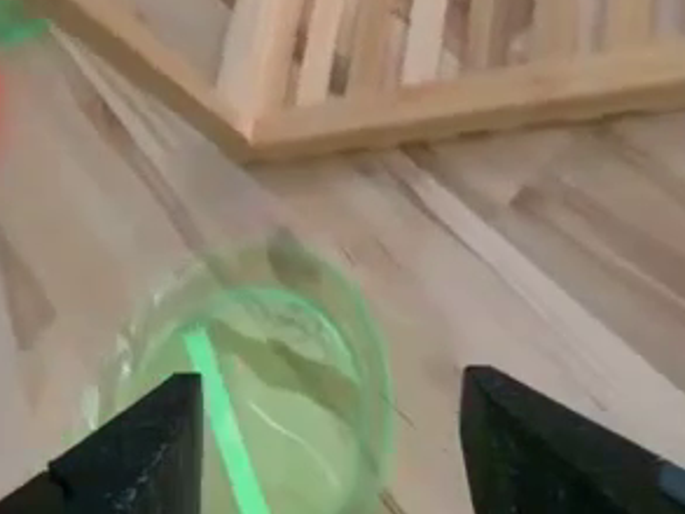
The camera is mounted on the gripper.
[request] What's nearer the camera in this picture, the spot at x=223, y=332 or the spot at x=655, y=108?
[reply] spot at x=655, y=108
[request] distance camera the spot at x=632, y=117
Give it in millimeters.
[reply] 282
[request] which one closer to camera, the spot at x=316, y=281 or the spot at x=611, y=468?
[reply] spot at x=611, y=468
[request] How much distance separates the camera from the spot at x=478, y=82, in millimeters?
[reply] 299
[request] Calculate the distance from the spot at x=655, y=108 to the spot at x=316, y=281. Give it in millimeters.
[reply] 143
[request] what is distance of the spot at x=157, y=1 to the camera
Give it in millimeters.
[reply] 454
